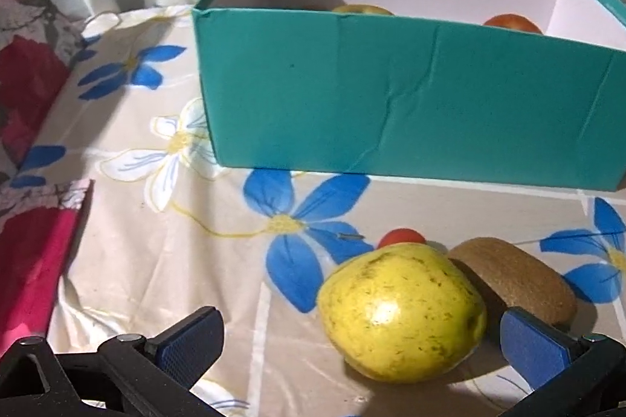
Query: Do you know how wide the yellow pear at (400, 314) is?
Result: 0.057 metres
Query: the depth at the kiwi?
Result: 0.199 metres
